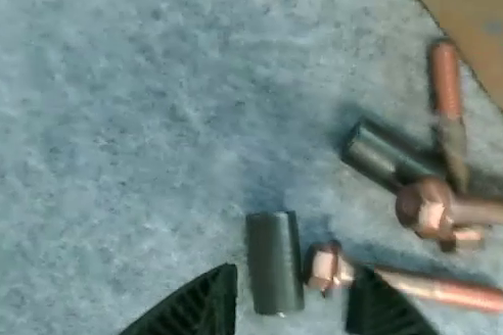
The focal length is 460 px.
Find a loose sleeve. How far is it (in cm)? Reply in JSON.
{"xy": [275, 261], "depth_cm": 15.4}
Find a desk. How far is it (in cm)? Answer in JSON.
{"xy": [87, 99], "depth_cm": 16.3}
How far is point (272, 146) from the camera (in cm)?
16.7
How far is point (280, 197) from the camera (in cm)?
16.7
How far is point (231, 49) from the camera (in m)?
0.167
